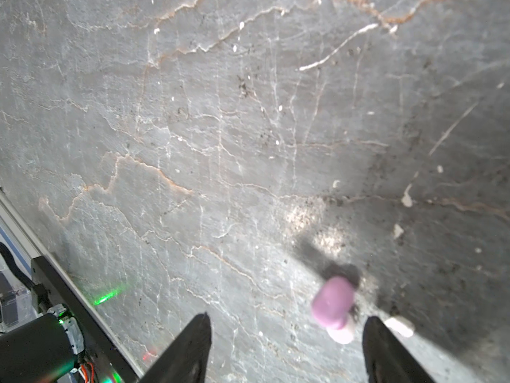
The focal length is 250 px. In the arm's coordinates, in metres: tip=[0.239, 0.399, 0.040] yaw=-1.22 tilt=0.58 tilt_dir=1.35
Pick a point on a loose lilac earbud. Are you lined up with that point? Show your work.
Loose lilac earbud: pixel (333, 303)
Spot straight below the gripper: (316, 294)
Gap right in the picture ≈ 0.010 m
Gap up in the picture ≈ -0.001 m
Picture right, in the arm's axes = (cos(yaw), sin(yaw)) = (cos(-1.22), sin(-1.22)) = (0.344, -0.939)
Picture up, in the arm's axes = (-sin(yaw), cos(yaw)) = (0.939, 0.344)
Move = gap right × picture right + gap up × picture up = 0.010 × (0.344, -0.939) + (-0.001) × (0.939, 0.344) = (0.003, -0.010) m
New position = tip + move = (0.239, 0.399) + (0.003, -0.010) = (0.242, 0.389) m
Distance to move = √(0.003² + (-0.010)²) = 0.010 m
Lined up (within 0.02 m)? 0.010 < 0.02, so yes
